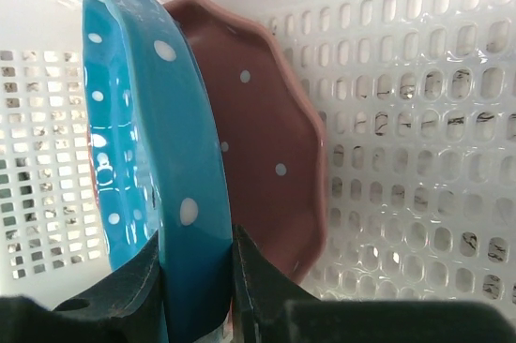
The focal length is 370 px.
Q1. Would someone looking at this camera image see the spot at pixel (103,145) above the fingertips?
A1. Yes.

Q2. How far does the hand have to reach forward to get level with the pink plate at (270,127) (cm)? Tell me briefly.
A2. Approx. 5.2 centimeters.

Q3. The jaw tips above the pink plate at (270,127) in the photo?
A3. No.

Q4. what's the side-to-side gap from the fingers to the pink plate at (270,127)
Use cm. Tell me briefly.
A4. Close to 3.1 centimeters to the right.

